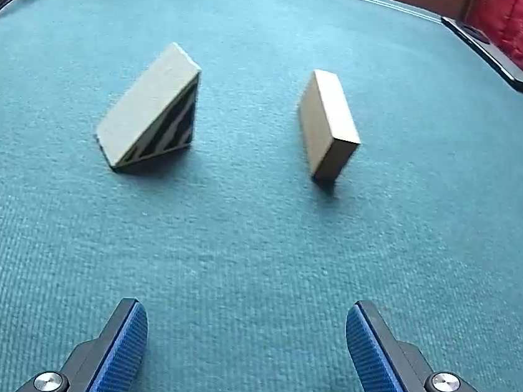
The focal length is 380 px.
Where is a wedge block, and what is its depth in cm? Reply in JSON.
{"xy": [150, 119], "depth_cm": 16.1}
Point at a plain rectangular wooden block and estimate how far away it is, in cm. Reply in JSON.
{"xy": [328, 134], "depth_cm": 17.2}
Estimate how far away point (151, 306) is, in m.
0.132
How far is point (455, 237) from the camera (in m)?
0.180
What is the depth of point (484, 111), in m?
0.286
